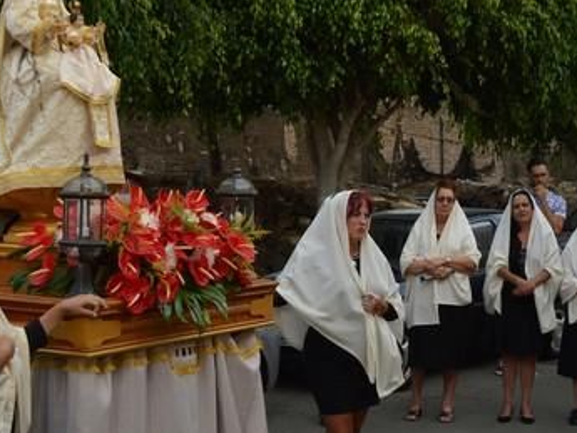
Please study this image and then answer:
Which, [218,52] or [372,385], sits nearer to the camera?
[372,385]

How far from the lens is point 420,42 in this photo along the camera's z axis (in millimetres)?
15872

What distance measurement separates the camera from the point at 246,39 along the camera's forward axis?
15693 mm

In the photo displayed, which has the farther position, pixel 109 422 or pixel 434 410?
pixel 434 410

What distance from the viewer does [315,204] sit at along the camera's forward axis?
2260cm

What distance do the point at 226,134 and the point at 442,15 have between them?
13314 mm

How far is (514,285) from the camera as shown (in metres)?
9.70

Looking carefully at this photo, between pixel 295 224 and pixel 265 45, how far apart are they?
649 centimetres

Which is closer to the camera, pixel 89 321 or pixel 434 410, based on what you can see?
pixel 89 321

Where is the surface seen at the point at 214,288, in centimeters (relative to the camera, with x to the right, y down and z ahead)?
(-34, 33, 558)

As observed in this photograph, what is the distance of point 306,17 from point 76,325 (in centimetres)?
1099

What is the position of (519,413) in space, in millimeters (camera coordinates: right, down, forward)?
(1891, 1621, 9748)

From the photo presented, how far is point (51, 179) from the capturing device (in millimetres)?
5908

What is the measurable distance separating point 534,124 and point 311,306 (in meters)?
14.3

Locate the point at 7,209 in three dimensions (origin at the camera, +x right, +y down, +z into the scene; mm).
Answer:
(-1395, -33, 6126)

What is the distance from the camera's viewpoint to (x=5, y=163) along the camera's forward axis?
592 cm

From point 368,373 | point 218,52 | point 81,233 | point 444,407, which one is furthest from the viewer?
point 218,52

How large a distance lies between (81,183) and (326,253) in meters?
1.63

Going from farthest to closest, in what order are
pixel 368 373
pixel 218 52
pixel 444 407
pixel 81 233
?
1. pixel 218 52
2. pixel 444 407
3. pixel 368 373
4. pixel 81 233

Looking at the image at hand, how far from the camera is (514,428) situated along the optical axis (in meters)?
9.22

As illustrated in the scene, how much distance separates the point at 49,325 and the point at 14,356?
1.12 ft

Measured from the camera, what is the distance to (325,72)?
1611 centimetres

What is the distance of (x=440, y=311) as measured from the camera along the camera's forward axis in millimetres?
9738
